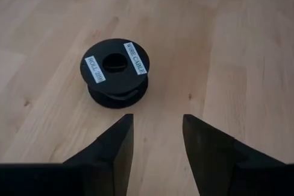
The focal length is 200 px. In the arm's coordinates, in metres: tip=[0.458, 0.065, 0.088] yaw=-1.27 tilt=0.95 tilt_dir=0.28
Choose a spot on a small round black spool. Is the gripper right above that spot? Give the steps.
Small round black spool: pixel (116, 72)
Spot straight below the gripper: (151, 160)
Error right in the picture ≈ -0.033 m
Error up in the picture ≈ 0.073 m
Picture right, in the arm's axes = (cos(yaw), sin(yaw)) = (cos(-1.27), sin(-1.27)) = (0.296, -0.955)
Picture up, in the arm's axes = (-sin(yaw), cos(yaw)) = (0.955, 0.296)
Move = error right × picture right + error up × picture up = -0.033 × (0.296, -0.955) + 0.073 × (0.955, 0.296) = (0.060, 0.053) m
New position = tip + move = (0.458, 0.065) + (0.060, 0.053) = (0.518, 0.118) m
Length of the move = √(0.060² + 0.053²) = 0.080 m
Lined up (within 0.02 m)? 0.080 ≥ 0.02, so no
